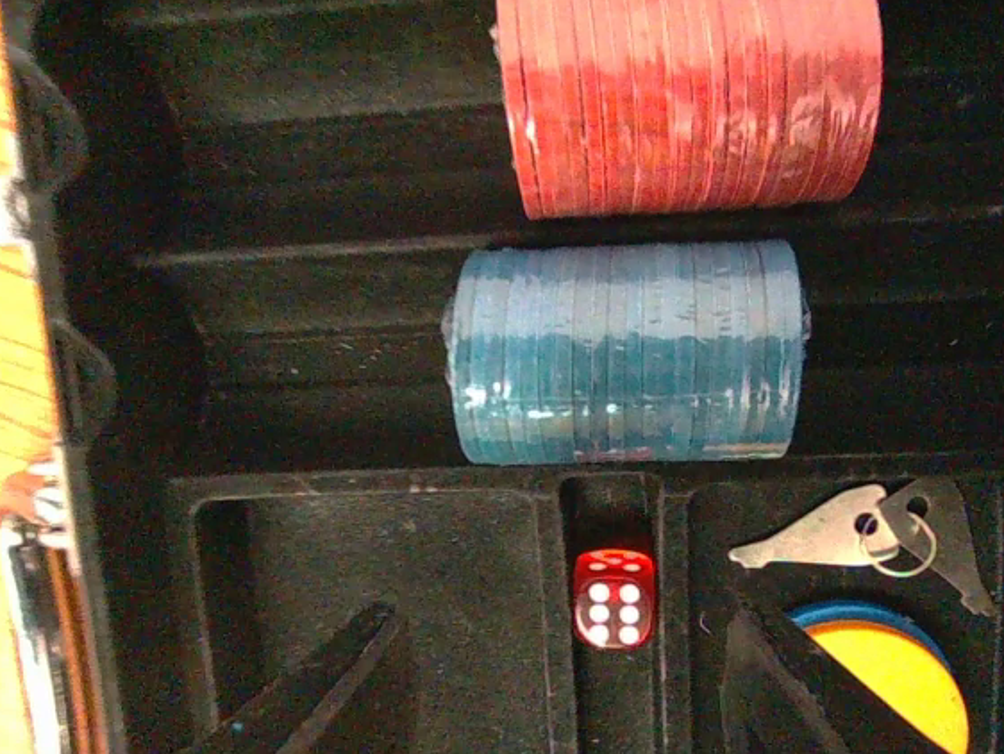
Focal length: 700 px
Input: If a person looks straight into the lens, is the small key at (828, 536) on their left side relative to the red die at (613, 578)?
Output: yes
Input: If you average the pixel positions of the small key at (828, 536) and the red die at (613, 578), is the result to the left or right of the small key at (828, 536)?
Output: left
